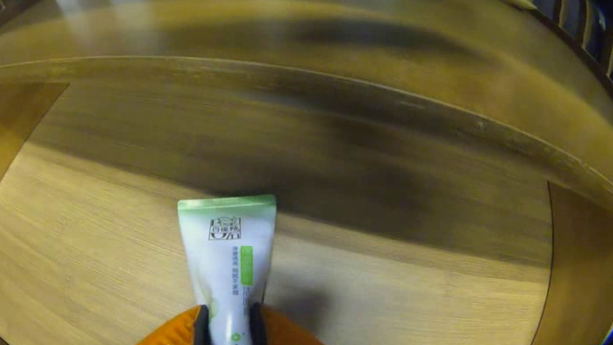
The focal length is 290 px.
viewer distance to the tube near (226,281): 13.3cm
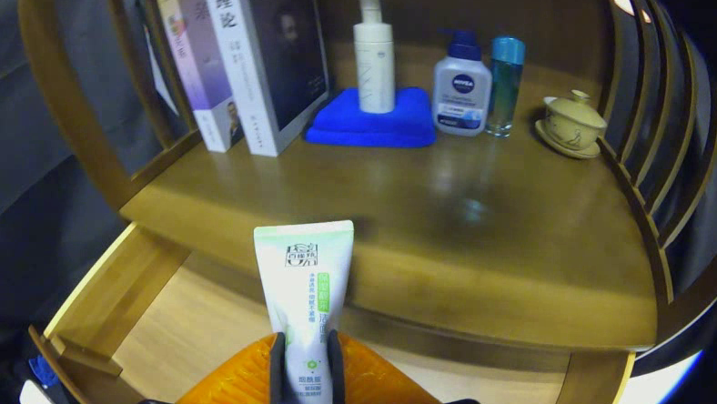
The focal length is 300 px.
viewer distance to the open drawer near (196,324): 26.8cm
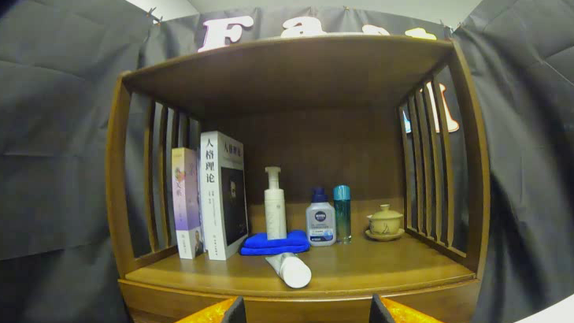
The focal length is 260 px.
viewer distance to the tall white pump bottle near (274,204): 54.1cm
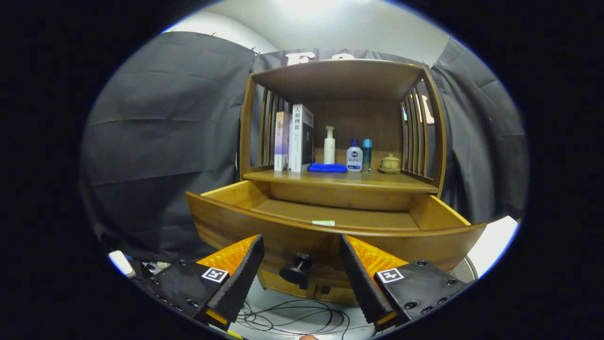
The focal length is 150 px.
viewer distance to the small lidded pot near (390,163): 50.9cm
